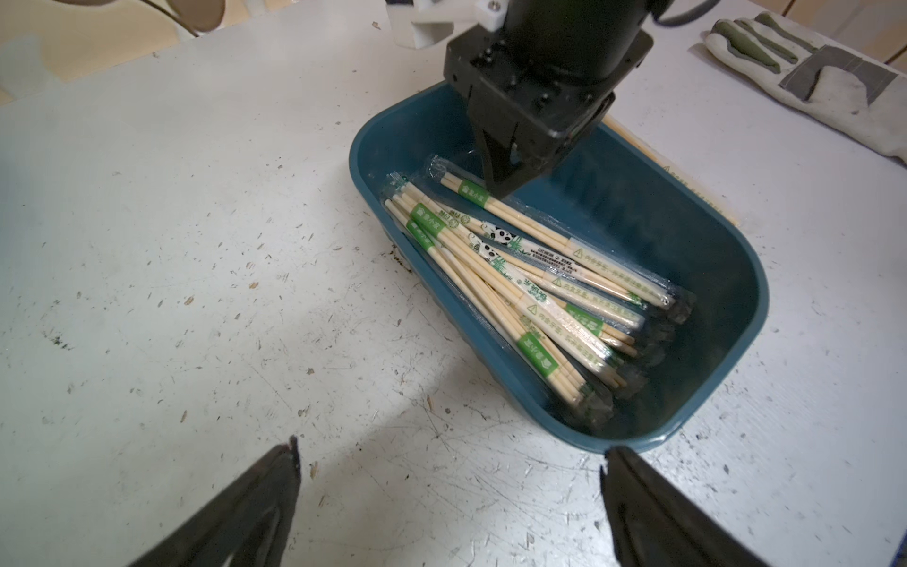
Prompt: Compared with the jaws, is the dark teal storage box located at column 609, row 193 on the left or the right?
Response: right

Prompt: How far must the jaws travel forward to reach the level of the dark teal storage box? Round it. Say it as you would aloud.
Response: nineteen centimetres

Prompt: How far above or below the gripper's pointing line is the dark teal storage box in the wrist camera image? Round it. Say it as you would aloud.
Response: up three centimetres

